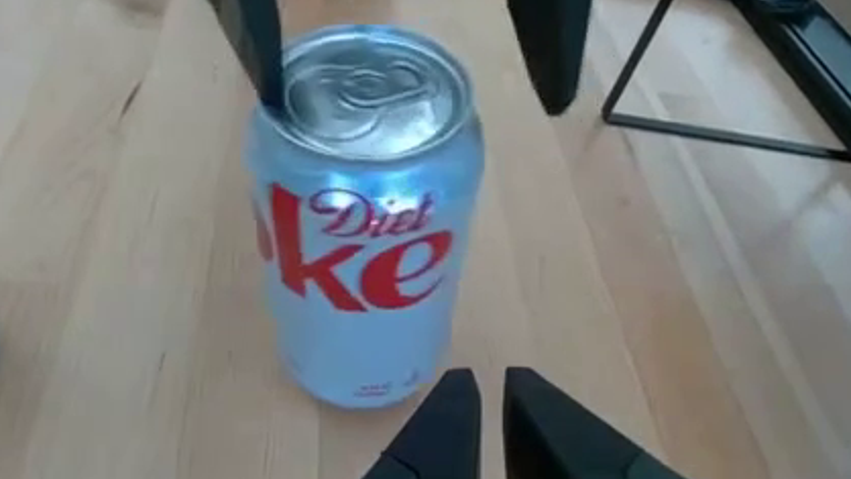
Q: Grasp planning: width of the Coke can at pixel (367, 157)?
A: 5.8 cm
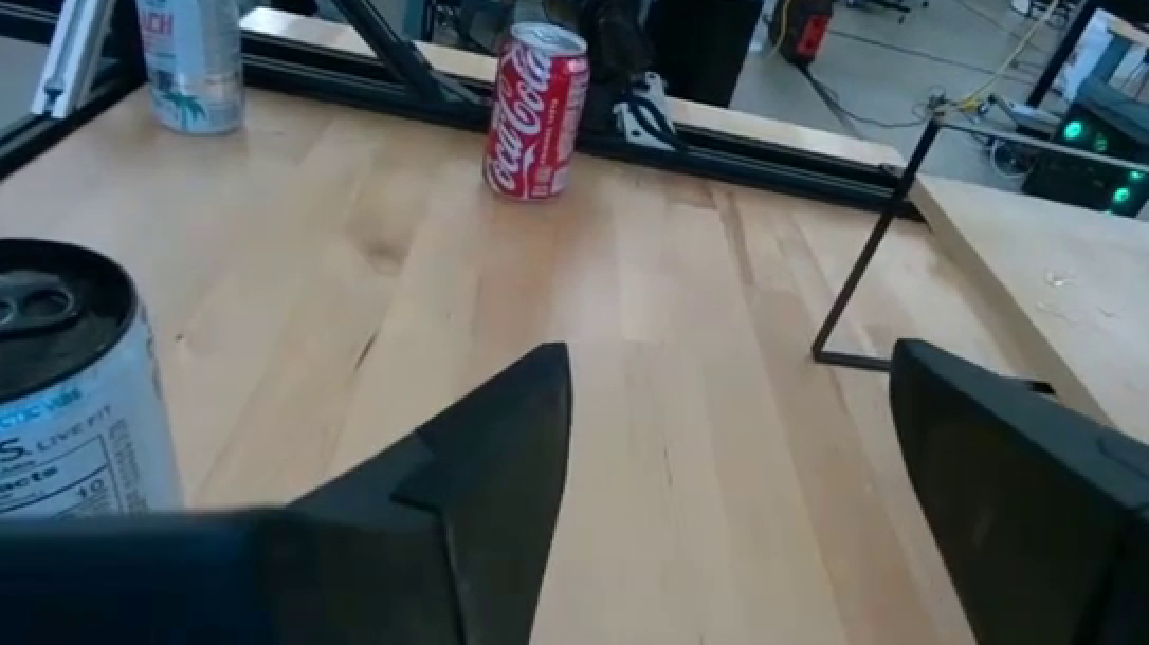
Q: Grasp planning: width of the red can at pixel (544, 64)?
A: 6.4 cm
